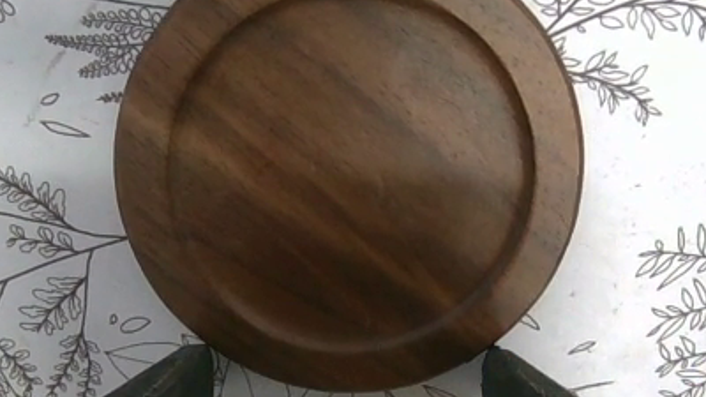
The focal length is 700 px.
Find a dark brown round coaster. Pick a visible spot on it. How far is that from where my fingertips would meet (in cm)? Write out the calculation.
Where the fingertips would meet: pixel (346, 363), depth ≈ 14.9 cm
Dark brown round coaster: pixel (352, 159), depth ≈ 13.1 cm
Forward = object depth − fingertip depth = 13.1 − 14.9 = -1.8 cm
Right of the fingertips ≈ 0.1 cm
Down from the fingertips ≈ -4.1 cm
Total distance = √(forward² + right² + down²) = √((-1.8)² + 0.1² + (-4.1)²) = 4.5 cm
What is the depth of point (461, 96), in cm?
12.7
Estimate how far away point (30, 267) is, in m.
0.144
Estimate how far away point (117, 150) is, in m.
0.129
